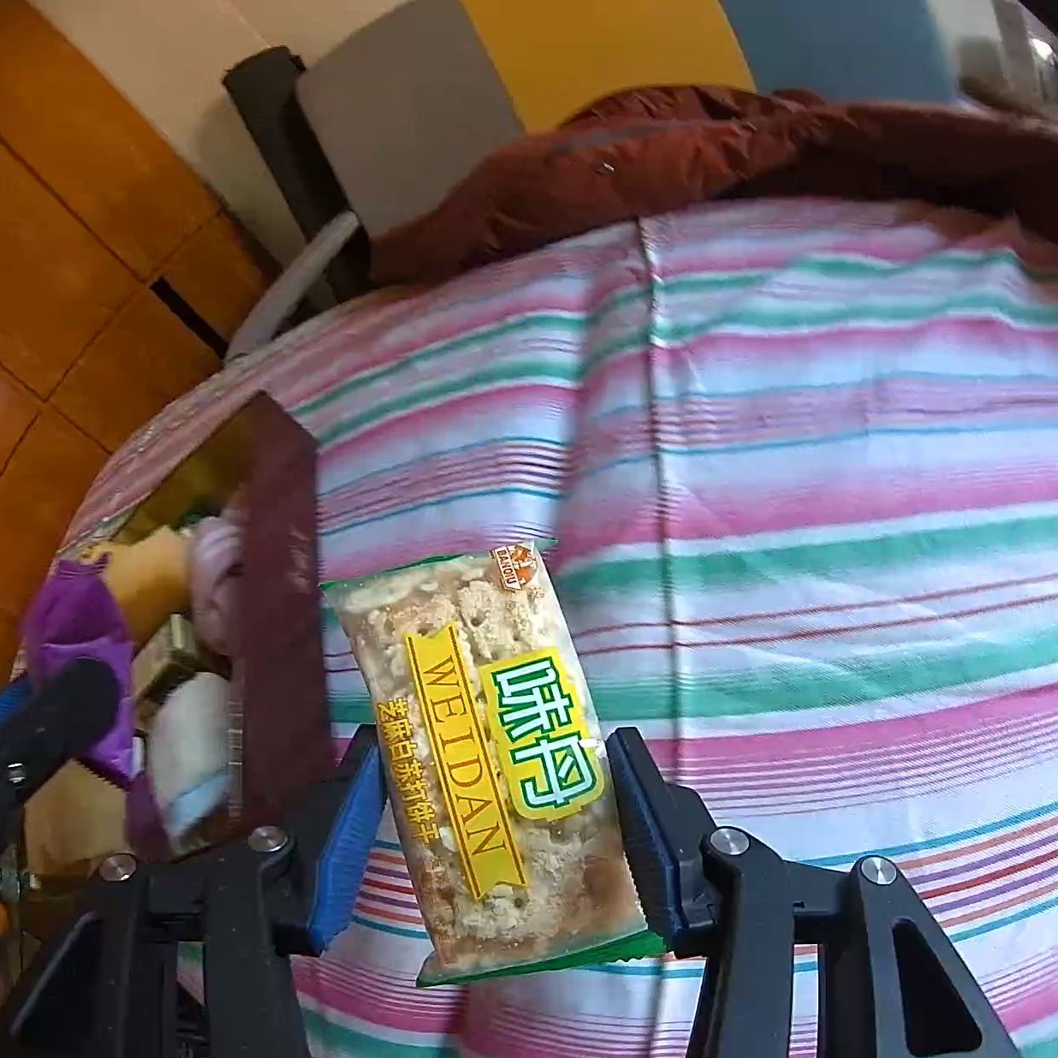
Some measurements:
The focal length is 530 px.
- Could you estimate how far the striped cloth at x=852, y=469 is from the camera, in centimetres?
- 16.0 centimetres
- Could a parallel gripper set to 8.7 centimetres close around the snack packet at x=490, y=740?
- Yes
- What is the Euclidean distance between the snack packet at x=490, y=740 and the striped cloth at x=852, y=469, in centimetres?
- 16.3 centimetres
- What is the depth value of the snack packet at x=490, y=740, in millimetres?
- 108 millimetres
